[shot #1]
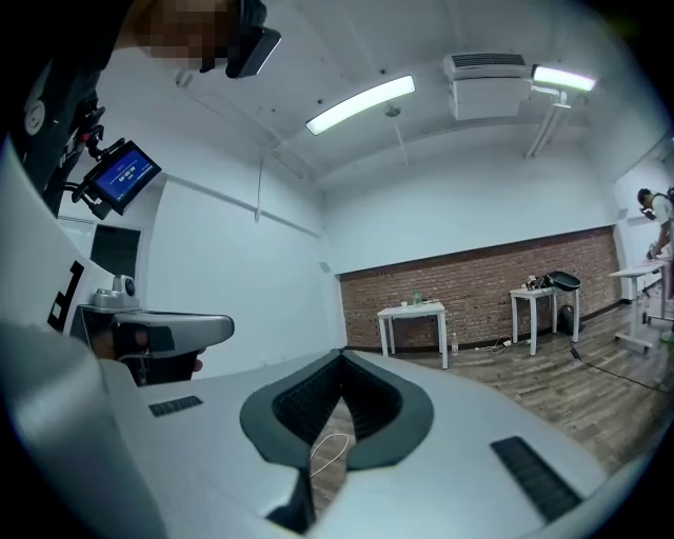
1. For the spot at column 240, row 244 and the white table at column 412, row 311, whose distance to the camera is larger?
The white table at column 412, row 311
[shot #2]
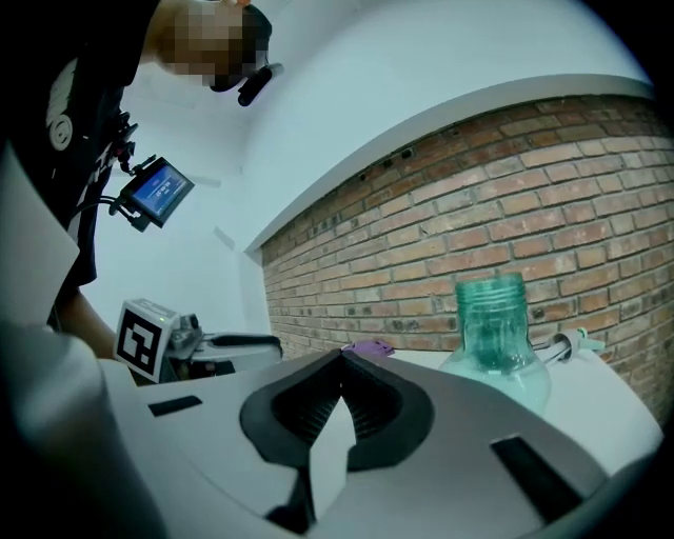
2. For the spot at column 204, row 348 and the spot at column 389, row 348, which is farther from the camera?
The spot at column 389, row 348
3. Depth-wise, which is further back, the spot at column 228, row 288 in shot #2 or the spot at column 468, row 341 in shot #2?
The spot at column 228, row 288 in shot #2
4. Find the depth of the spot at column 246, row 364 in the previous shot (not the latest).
About 1.38 m
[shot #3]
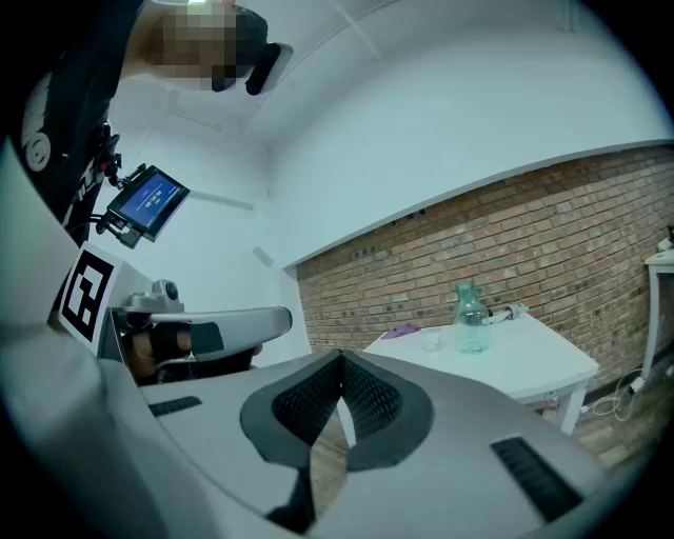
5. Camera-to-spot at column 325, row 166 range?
About 1.16 m
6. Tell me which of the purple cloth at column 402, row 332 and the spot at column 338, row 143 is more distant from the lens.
The spot at column 338, row 143
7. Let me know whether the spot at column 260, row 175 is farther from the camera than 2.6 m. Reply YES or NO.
NO
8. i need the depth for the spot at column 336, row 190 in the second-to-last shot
About 0.70 m
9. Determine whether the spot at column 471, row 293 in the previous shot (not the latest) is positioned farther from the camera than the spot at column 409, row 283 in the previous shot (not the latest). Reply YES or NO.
NO
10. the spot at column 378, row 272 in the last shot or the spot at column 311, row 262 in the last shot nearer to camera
The spot at column 378, row 272 in the last shot
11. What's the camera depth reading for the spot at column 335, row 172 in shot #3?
About 1.10 m
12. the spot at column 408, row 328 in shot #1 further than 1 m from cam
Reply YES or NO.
YES
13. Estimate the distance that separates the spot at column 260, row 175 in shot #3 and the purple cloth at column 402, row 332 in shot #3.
About 2.20 m
